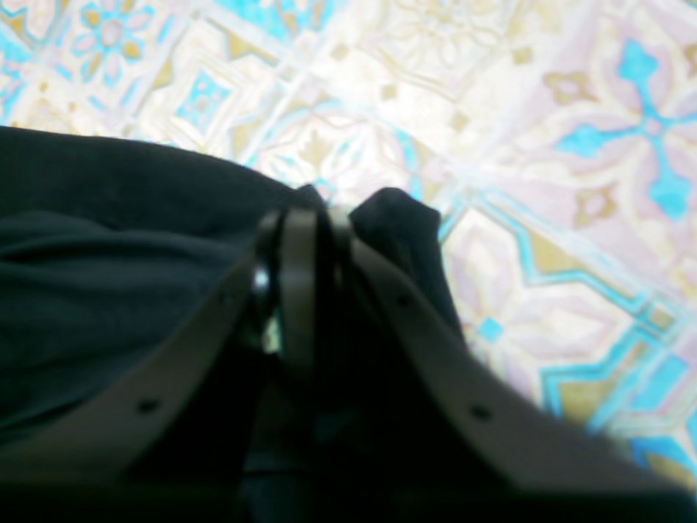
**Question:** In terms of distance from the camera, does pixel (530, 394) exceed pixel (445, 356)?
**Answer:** yes

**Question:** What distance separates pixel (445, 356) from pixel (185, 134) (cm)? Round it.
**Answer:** 18 cm

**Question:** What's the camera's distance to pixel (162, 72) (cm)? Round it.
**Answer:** 21 cm

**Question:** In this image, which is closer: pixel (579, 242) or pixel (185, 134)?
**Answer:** pixel (579, 242)

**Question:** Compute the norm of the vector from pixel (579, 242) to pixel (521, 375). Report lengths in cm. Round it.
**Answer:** 5 cm

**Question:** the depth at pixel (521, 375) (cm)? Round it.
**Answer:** 15 cm

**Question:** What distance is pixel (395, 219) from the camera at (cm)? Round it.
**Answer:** 14 cm

